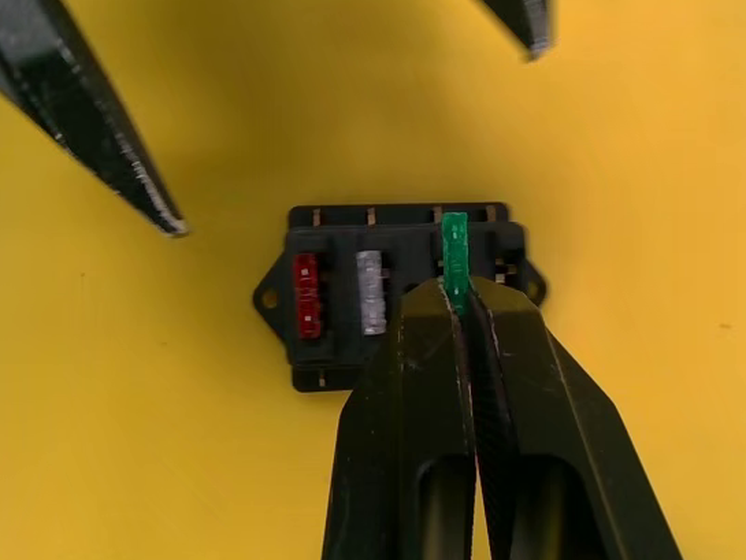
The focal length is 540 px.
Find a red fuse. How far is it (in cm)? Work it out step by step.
Location: (305, 275)
Opposite edges: (304, 253), (310, 338)
Apparent size = sqrt((310 - 304)^2 + (338 - 253)^2) = 85 px
Real size: about 2.1 cm
Distance = focal length * real size / apparent size = 540 * 2.1 / 85 = 13.3 cm
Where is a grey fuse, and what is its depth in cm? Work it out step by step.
Location: (370, 264)
Opposite edges: (368, 250), (375, 335)
Apparent size = sqrt((375 - 368)^2 + (335 - 250)^2) = 85 px
Real size: about 2.1 cm
Distance = focal length * real size / apparent size = 540 * 2.1 / 85 = 13.3 cm
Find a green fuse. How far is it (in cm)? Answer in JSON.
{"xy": [455, 223], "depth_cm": 10.7}
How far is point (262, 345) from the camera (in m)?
0.152
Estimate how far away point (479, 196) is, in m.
0.165
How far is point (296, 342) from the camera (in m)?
0.136
